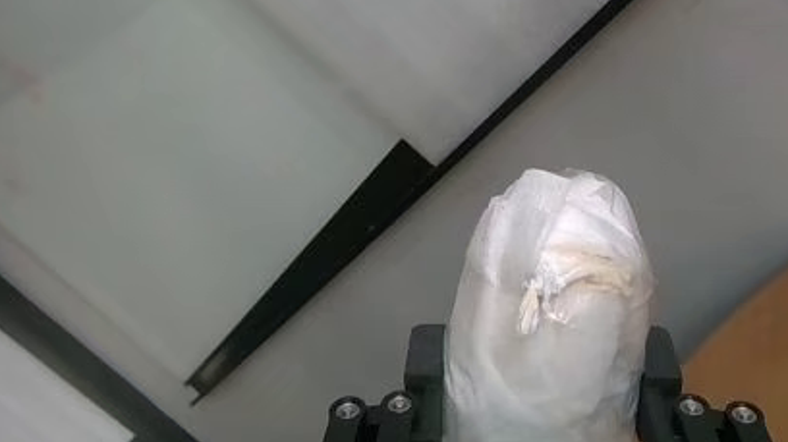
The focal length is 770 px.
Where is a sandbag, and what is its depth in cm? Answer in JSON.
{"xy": [547, 325], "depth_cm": 13.6}
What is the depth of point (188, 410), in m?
1.95
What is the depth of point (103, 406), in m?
2.03
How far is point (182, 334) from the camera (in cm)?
156.0
